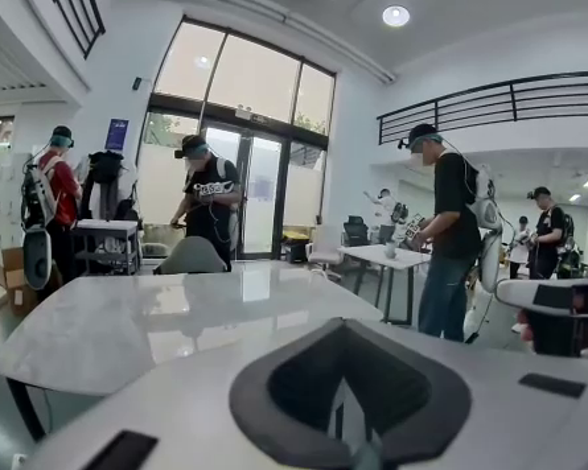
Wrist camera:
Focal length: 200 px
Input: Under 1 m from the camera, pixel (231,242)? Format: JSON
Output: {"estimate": false}
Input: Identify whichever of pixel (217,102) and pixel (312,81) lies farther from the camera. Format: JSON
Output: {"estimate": "pixel (312,81)"}
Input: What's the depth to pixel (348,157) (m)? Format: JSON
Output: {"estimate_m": 4.26}
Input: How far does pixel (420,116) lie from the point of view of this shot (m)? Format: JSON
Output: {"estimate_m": 3.34}
